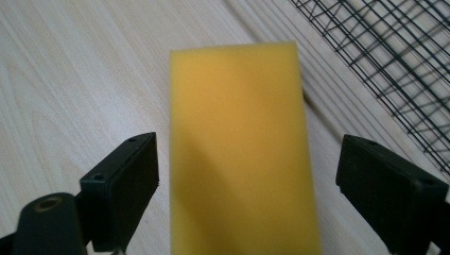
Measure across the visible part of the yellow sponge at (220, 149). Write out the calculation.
True span ≈ 6.6 cm
Opposite edges: (170, 151), (307, 148)
Span in the image = √((307 - 170)² + (151 - 148)²) = 137 px
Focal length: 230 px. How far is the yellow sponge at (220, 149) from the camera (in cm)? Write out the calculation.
Distance = focal length × true span / span in the image = 230 × 6.6 / 137 = 11.1 cm
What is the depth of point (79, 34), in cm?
16.5
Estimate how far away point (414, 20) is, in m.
0.150
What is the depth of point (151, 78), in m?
0.156
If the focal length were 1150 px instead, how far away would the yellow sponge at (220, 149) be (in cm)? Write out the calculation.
Distance = focal length × true span / span in the image = 1150 × 6.6 / 137 = 55.4 cm
